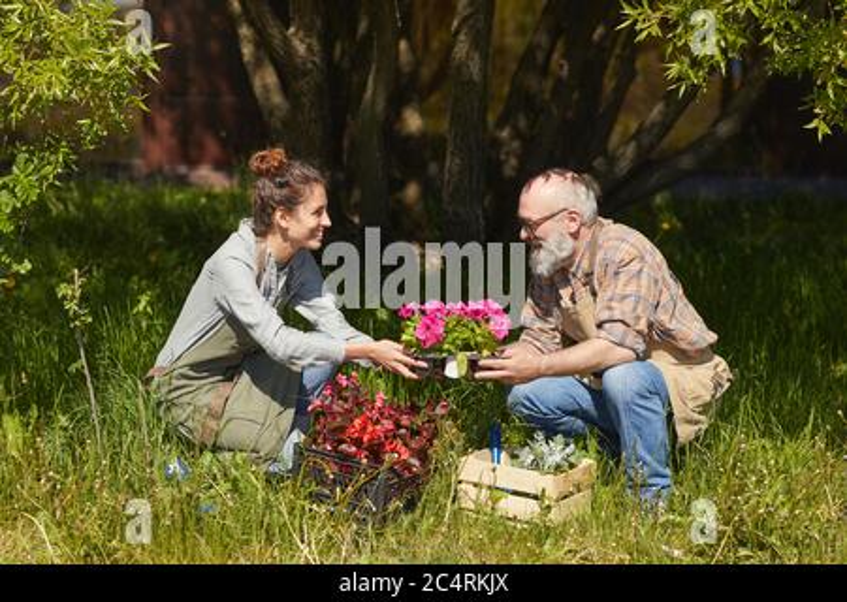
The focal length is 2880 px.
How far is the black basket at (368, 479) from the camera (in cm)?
884.4
